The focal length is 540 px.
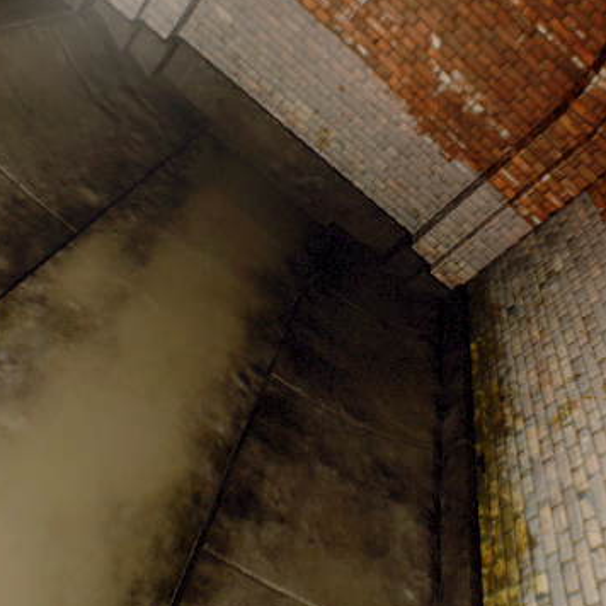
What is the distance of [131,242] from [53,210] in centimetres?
61

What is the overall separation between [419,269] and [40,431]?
3.76 m

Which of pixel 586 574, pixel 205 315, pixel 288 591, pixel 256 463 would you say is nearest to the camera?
pixel 586 574

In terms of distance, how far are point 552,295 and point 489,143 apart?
1711 millimetres

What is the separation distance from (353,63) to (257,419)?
3334 mm

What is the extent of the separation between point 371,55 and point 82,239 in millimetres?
3023

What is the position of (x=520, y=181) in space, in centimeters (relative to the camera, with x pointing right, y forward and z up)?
(211, 497, 118)

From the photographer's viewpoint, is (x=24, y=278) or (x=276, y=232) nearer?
(x=24, y=278)

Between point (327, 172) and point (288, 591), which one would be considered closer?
point (288, 591)

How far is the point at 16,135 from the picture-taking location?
377 cm

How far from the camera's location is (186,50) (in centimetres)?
518

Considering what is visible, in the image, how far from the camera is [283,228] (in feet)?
18.0

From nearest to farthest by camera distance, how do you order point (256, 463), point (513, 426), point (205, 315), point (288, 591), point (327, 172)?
point (288, 591) < point (256, 463) < point (513, 426) < point (205, 315) < point (327, 172)

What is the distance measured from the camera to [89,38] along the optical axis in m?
4.56

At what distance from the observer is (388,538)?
3673mm

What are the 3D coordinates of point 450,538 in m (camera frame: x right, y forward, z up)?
(0.95, 3.68, -1.45)

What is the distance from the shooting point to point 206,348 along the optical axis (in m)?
4.08

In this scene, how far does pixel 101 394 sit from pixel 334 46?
3594mm

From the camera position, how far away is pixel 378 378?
4661 mm

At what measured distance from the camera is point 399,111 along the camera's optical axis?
5.12 m

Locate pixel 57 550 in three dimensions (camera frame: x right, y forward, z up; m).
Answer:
(-1.11, 2.90, -1.10)

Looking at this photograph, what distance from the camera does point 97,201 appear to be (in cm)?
402

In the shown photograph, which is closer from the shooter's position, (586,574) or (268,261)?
(586,574)
